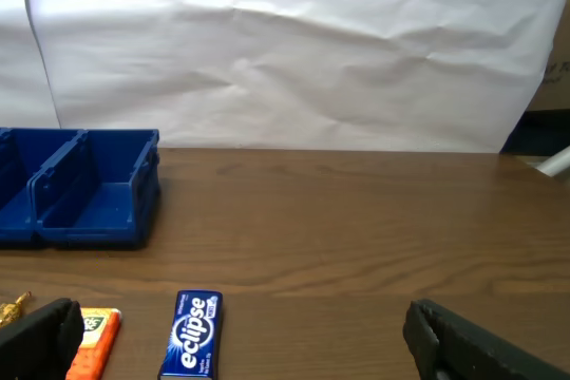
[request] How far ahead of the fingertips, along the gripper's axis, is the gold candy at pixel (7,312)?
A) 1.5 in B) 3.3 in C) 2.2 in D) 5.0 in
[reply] D
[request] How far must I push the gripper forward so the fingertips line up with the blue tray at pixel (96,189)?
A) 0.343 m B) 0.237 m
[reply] A
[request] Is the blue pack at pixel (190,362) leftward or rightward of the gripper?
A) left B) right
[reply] A
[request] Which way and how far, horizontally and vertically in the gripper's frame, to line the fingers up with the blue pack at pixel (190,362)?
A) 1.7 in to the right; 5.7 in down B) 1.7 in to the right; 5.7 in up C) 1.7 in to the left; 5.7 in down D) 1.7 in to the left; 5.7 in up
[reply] C
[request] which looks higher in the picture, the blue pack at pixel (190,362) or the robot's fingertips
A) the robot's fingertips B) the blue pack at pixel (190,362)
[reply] A
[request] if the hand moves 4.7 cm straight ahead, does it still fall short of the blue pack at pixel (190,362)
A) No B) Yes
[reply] B
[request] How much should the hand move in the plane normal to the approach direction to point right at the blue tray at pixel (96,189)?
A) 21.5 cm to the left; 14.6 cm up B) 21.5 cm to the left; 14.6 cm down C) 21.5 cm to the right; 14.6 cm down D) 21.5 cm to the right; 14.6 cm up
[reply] B
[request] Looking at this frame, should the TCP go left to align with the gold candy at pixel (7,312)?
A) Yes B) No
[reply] A
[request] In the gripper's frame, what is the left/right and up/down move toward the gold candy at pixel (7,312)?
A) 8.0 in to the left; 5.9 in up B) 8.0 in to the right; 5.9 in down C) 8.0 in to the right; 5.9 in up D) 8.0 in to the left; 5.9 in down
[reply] D
